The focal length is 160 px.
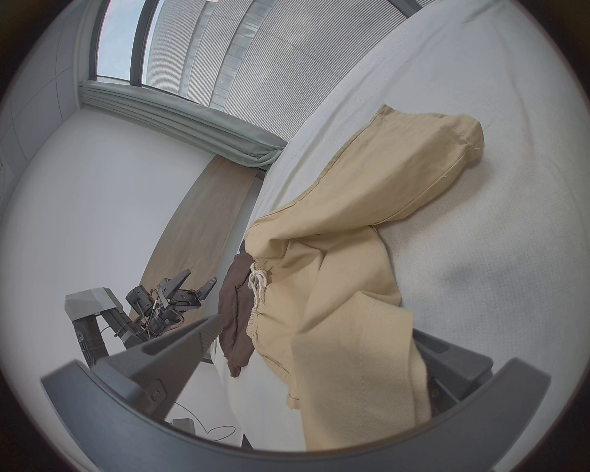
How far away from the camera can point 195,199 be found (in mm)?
962

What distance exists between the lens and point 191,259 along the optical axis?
826 millimetres

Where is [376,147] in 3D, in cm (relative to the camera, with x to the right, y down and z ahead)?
(12.2, -13.4, 20.3)

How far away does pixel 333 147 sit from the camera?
34.6cm

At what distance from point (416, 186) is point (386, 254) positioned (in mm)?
66

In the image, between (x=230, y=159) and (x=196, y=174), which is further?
(x=230, y=159)

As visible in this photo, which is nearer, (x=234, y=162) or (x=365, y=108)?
(x=365, y=108)

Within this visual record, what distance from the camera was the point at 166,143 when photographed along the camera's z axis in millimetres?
1023

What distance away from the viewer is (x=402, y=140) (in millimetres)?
158

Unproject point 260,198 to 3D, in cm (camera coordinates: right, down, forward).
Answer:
(-22.4, -24.8, 101.1)

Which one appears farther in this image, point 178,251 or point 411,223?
point 178,251

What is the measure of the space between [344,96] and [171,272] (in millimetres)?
1149

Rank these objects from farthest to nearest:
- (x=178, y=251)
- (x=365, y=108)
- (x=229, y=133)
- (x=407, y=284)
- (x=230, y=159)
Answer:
(x=230, y=159) → (x=229, y=133) → (x=178, y=251) → (x=365, y=108) → (x=407, y=284)

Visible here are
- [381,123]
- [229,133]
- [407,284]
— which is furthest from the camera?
[229,133]

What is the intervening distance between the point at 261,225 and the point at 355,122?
0.337 meters

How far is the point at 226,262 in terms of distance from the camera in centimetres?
93.5

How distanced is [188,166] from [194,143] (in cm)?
20.6

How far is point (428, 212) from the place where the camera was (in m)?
0.116

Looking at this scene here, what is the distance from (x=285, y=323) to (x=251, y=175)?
1.234 m

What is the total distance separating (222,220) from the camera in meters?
1.006

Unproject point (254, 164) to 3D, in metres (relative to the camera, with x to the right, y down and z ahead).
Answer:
(-0.325, -0.578, 1.191)

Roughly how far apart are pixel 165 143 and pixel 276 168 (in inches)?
41.41

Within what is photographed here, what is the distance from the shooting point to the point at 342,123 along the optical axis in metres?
0.359
